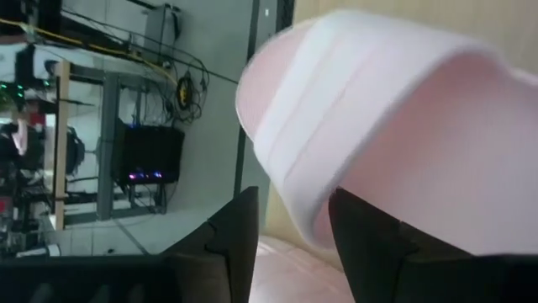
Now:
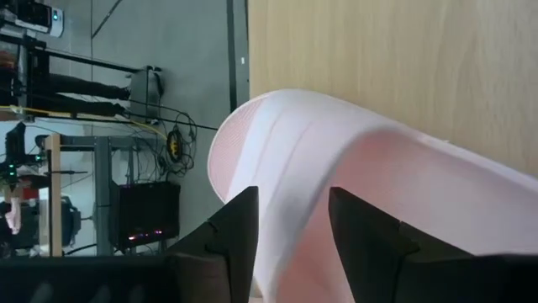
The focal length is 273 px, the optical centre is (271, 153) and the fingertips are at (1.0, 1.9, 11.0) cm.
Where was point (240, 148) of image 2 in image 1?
[280, 75]
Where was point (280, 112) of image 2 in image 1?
[336, 36]
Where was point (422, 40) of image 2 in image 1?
out of view
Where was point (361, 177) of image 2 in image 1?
[426, 121]
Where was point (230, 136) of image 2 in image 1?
[269, 62]
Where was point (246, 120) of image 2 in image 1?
[291, 45]
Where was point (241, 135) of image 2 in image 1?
[283, 63]
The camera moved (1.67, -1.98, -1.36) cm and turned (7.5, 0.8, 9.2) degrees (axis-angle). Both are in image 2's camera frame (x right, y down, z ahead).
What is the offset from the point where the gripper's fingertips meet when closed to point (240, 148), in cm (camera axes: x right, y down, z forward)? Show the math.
In image 1: (280, 75)
Lens distortion: small
With the camera's turn undone = (280, 75) rotated by (-7.5, -0.8, -9.2) degrees = (267, 112)
Shift in y = 112 − 148 = -36 px
Pixels from centre = 112 − 153 = -41 px
Depth = (focal length × move down − pixels from centre × move ahead) ÷ shift = (273 × (-1.98) − (-41) × (-1.36)) ÷ (-36) = (-540.54 − 55.76) ÷ (-36) = -596.3 ÷ (-36) = 16.6 cm
Right of the camera = (x − centre x) × depth ÷ focal length = (240 − 271) × 16.6 ÷ 273 = -1.9 cm
Down from the camera = (y − centre y) × depth ÷ focal length = (148 − 153) × 16.6 ÷ 273 = -0.3 cm
Offset = (right, down, depth) − fingertips = (-1.9, -0.3, 16.6) − (1.0, 1.9, 11.0) = (-2.9, -2.2, 5.6) cm
Between the fingers? no
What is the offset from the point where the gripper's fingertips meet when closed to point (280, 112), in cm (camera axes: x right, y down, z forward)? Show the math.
In image 1: (336, 36)
Lens distortion: small
With the camera's turn undone = (336, 36) rotated by (-7.5, -0.8, -9.2) degrees = (313, 68)
Shift in y = 68 − 112 = -44 px
Pixels from centre = 68 − 153 = -85 px
Depth = (focal length × move down − pixels from centre × move ahead) ÷ shift = (273 × (-1.98) − (-85) × (-1.36)) ÷ (-44) = (-540.54 − 115.6) ÷ (-44) = -656.14 ÷ (-44) = 14.9 cm
Right of the camera = (x − centre x) × depth ÷ focal length = (280 − 271) × 14.9 ÷ 273 = 0.5 cm
Down from the camera = (y − centre y) × depth ÷ focal length = (112 − 153) × 14.9 ÷ 273 = -2.2 cm
Offset = (right, down, depth) − fingertips = (0.5, -2.2, 14.9) − (1.0, 1.9, 11.0) = (-0.5, -4.1, 3.9) cm
Between the fingers? no
